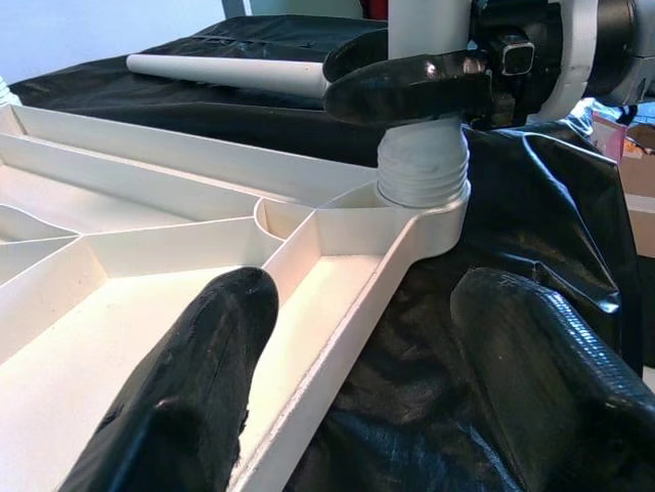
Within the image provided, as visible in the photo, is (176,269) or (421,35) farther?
(176,269)

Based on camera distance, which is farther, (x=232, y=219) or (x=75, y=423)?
(x=232, y=219)

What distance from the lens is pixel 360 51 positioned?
0.727 feet

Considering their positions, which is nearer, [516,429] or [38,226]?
[516,429]

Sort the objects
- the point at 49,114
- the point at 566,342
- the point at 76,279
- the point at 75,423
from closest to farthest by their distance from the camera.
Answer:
the point at 566,342, the point at 75,423, the point at 76,279, the point at 49,114

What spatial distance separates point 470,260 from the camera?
23.1 cm

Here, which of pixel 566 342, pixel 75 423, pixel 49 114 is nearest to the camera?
pixel 566 342

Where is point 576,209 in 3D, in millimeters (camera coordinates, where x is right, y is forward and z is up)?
(152, 255, 23)

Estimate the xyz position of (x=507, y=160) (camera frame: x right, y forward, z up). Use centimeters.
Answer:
(11.7, 27.5, 5.8)

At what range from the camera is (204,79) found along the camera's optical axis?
0.499 metres

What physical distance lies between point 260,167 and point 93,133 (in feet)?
0.605

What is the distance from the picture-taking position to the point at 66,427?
0.174 meters

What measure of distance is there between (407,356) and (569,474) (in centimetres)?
12.7

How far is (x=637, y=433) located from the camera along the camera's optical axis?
5.5 centimetres

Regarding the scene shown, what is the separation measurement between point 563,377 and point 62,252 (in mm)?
242

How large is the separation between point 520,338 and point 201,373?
0.056 meters

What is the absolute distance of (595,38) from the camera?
170 millimetres

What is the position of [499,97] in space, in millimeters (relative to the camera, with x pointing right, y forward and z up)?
(75, 184, 67)

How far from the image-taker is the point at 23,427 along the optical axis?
0.176 meters

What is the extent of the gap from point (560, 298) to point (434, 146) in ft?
0.471

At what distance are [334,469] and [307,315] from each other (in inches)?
2.75

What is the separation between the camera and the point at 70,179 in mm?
339

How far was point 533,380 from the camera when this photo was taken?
7.0cm
